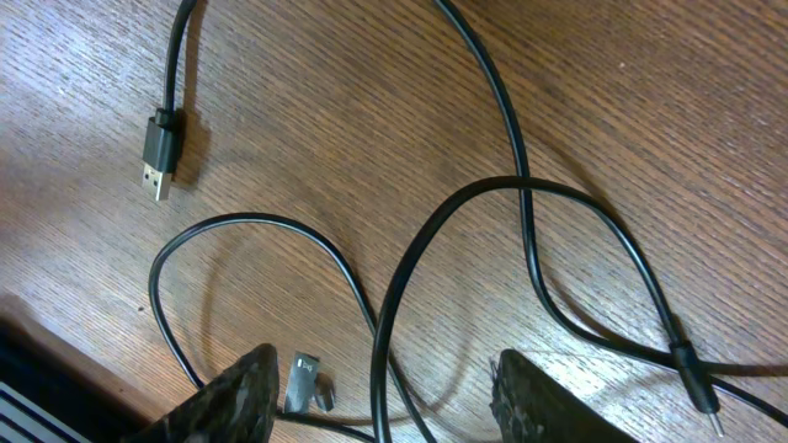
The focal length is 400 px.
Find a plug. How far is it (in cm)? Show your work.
Location: (165, 128)
Opposite edges: (143, 152), (178, 157)
Size in pixels = √((178 - 143)² + (157 - 152)²) = 35 px
Actual size ≈ 1.3 cm
Distance = focal length · actual size / size in pixels = 400 · 1.3 / 35 = 14.9 cm
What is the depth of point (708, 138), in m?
0.11
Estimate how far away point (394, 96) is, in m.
0.13
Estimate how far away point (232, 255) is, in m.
0.17
